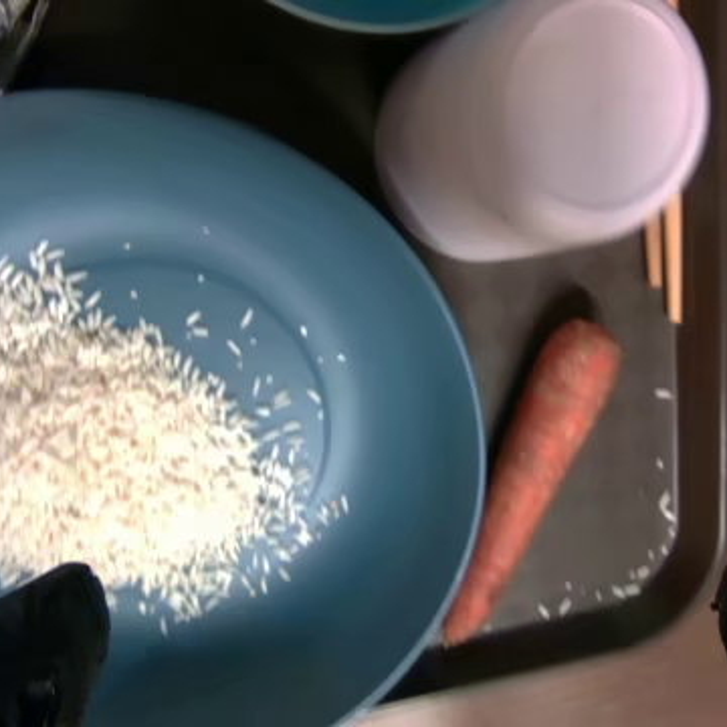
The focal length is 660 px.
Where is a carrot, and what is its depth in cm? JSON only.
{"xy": [576, 366], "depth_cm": 21.9}
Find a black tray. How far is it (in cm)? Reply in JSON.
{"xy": [227, 57], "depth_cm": 20.0}
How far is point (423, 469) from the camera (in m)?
0.212
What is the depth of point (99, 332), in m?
0.209
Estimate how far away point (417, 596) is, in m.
0.211
